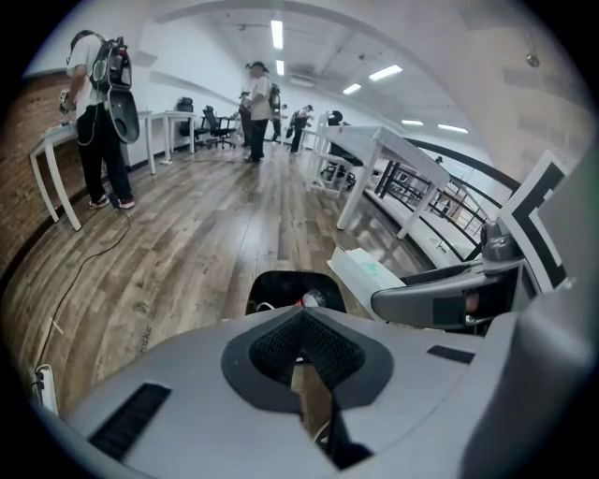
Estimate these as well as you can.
1. What's the camera's distance to the spot at pixel column 412, row 296?
0.09 m
2. How far is it from the spot at pixel column 182, row 257 over to the spot at pixel column 257, row 168?
1.74 m
3. the depth at the spot at pixel column 182, row 257?
0.58 m
4. Relative to the camera, is the spot at pixel column 411, row 241 farther off than the spot at pixel column 265, row 153?
nope
5. Depth estimate for the spot at pixel column 201, row 281, please.
0.53 m
